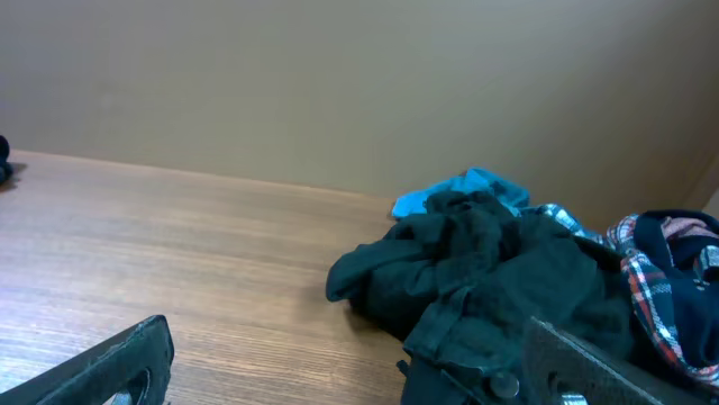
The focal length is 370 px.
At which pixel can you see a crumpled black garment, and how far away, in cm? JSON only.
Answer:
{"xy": [493, 280], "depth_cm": 25.8}

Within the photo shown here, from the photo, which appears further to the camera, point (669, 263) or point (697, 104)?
point (697, 104)

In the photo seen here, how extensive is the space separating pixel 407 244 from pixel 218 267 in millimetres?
218

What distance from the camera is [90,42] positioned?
0.557m

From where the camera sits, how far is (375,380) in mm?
297

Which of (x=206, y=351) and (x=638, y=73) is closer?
(x=206, y=351)

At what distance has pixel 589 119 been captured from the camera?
0.556 metres

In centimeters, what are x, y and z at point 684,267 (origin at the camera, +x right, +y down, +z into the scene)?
(27.7, 5.5, 30.4)

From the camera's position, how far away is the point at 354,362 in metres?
0.310

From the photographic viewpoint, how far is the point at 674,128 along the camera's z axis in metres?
0.553

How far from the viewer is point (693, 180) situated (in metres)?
0.587

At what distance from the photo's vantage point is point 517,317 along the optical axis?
240 mm

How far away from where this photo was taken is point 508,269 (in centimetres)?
26.4

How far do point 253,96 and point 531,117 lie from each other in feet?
1.432

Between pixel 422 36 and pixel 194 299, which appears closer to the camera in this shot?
pixel 194 299

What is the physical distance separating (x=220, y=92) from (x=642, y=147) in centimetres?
67.3

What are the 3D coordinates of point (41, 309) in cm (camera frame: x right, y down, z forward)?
(-28.4, 9.8, 32.5)

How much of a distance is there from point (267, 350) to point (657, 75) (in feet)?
2.077
